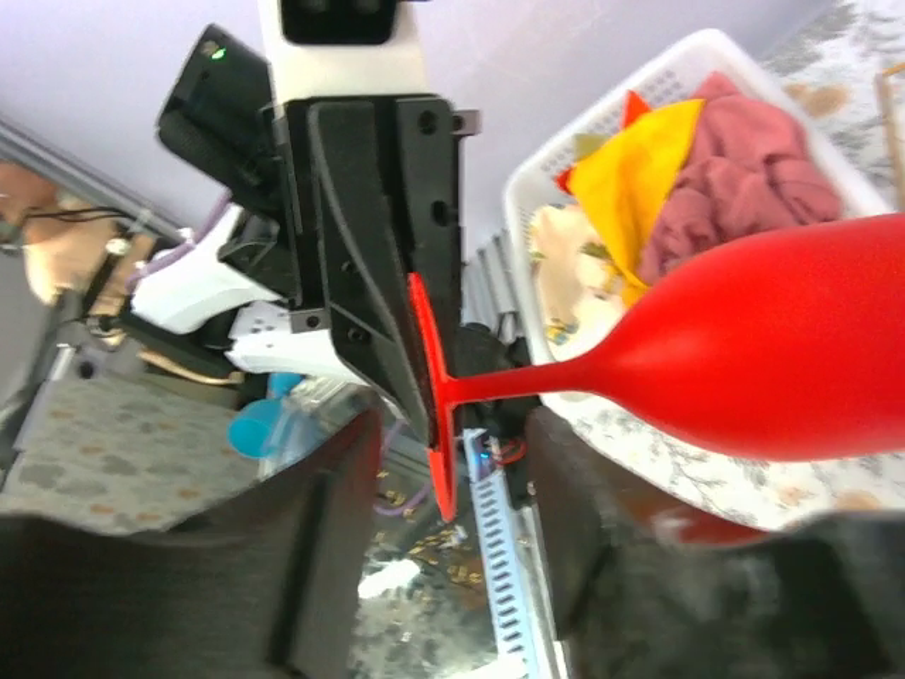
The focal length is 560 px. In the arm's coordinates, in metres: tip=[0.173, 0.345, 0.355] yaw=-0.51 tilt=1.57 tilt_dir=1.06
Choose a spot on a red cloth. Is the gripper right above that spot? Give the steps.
Red cloth: pixel (750, 180)
Spot straight below the gripper: (840, 637)
Offset right in the picture ≈ 0.083 m, after correcting for the viewing angle (in raw pixels, the point is left of the landing spot)
Offset up in the picture ≈ 0.270 m
Picture right, in the arm's axes = (cos(yaw), sin(yaw)) = (cos(-0.51), sin(-0.51)) = (0.873, -0.488)
Picture up, in the arm's axes = (-sin(yaw), cos(yaw)) = (0.488, 0.873)
Move = offset right × picture right + offset up × picture up = 0.083 × (0.873, -0.488) + 0.270 × (0.488, 0.873) = (0.204, 0.195) m
Target = tip + move = (0.173, 0.345) + (0.204, 0.195) = (0.377, 0.540) m
Distance to move = √(0.204² + 0.195²) = 0.282 m
Lined up (within 0.02 m)? 0.282 ≥ 0.02, so no
